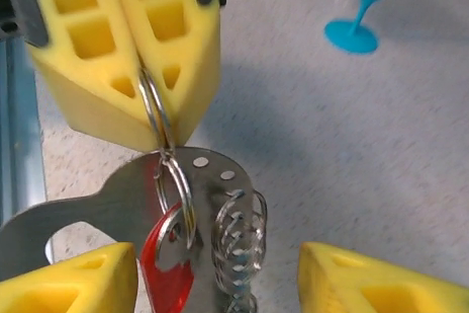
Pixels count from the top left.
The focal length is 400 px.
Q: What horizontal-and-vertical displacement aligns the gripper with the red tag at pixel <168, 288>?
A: 0.5 inches to the left / 0.6 inches down
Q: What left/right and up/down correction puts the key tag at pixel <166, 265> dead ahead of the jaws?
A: 0.5 inches to the left / 0.4 inches down
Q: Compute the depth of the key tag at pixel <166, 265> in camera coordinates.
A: around 4.1 inches
